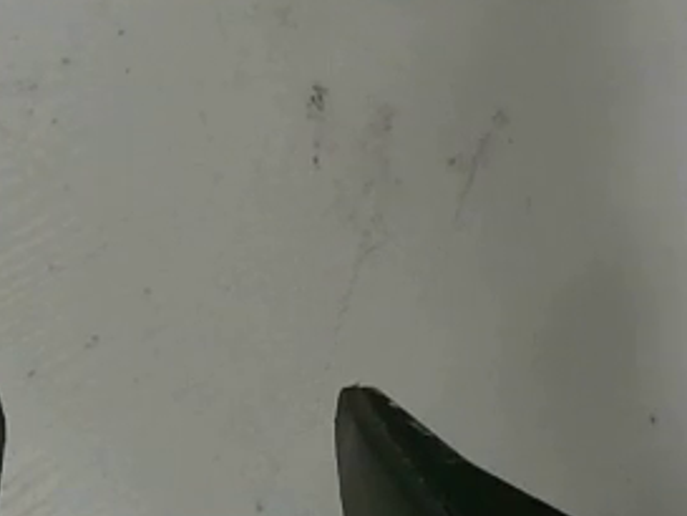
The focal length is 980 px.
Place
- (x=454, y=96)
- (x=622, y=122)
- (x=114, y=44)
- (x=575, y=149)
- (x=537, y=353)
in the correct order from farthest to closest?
(x=622, y=122)
(x=575, y=149)
(x=537, y=353)
(x=454, y=96)
(x=114, y=44)

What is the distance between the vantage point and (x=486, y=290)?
35.3cm

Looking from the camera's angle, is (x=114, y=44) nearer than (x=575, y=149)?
Yes

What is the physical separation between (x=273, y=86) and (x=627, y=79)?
0.735 feet

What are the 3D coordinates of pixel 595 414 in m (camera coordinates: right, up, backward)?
(0.100, -0.063, -0.410)

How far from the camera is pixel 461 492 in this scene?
10.0 cm

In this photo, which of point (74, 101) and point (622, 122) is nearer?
point (74, 101)

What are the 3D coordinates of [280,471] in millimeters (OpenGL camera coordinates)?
(-17, -59, -268)

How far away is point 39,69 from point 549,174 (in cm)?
22.8

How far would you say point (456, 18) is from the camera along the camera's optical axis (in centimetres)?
34.8

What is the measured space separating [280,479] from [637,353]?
225mm

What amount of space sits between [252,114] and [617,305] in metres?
0.220

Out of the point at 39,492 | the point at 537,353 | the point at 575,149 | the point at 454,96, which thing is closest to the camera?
the point at 39,492

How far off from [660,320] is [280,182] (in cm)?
24.9

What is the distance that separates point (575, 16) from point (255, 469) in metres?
0.244

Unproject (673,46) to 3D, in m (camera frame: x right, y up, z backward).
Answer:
(0.150, 0.097, -0.484)

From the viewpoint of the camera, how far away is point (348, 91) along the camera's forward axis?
30.0 cm

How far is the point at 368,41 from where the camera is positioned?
1.014 ft

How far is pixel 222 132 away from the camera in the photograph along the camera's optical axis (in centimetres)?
25.9

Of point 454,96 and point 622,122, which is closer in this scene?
point 454,96

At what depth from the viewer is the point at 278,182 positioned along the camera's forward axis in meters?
0.274

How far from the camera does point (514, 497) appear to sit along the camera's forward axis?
100 millimetres

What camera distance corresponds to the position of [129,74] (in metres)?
0.236
